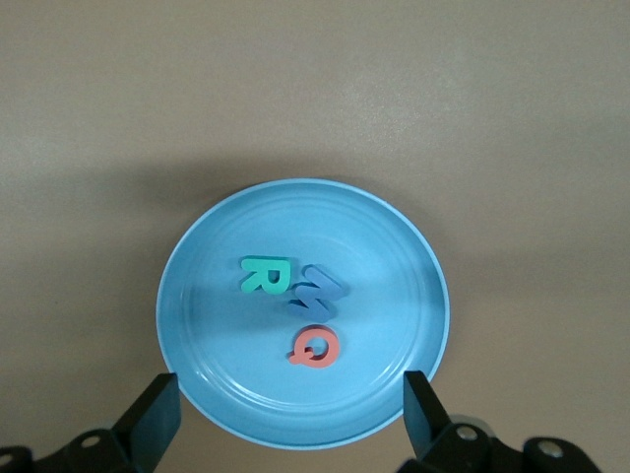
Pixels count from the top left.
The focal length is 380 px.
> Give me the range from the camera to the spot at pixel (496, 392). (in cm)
29.9 cm
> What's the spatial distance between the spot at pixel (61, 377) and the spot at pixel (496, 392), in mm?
338 mm
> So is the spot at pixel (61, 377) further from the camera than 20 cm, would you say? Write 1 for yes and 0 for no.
1
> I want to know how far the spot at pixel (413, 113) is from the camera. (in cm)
25.3 cm
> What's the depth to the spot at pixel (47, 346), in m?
0.282 m
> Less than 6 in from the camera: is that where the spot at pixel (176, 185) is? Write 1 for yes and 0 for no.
0
